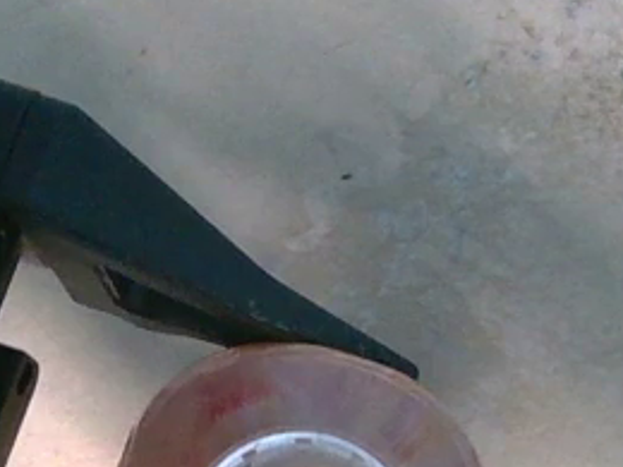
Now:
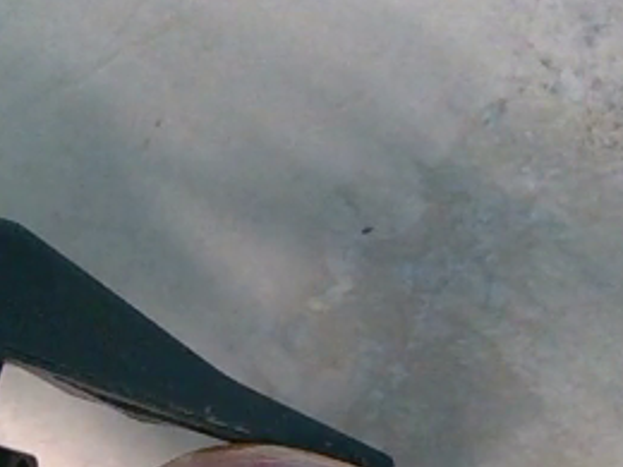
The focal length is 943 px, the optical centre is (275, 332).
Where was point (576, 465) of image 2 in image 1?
[532, 417]
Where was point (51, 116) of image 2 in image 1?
[32, 34]
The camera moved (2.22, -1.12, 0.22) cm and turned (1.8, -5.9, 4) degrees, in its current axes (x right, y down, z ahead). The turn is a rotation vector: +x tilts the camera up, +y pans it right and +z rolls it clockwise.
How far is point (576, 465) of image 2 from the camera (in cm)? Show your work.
Same point in image 1: (532, 417)
Lens distortion: small
With the camera's turn undone = (532, 417) rotated by (-1.8, 5.9, -4) degrees = (647, 428)
Disparity in x = 647 - 576 = 71 px
Pixels from centre = 647 - 275 = 372 px
Depth = (focal length · move right - pixels from centre · move ahead) / disparity = (943 · 2.22 - 372 · 0.22) / 71 = (2093.46 - 81.84) / 71 = 2011.62 / 71 = 28.3 cm
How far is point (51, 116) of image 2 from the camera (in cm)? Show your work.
Same point in image 1: (32, 34)
Lens distortion: small
With the camera's turn undone = (32, 34) rotated by (-1.8, 5.9, -4) degrees = (116, 86)
Disparity in x = 116 - 51 = 65 px
Pixels from centre = 116 - 275 = -159 px
Depth = (focal length · move right - pixels from centre · move ahead) / disparity = (943 · 2.22 - (-159) · 0.22) / 65 = (2093.46 - (-34.98)) / 65 = 2128.44 / 65 = 32.7 cm
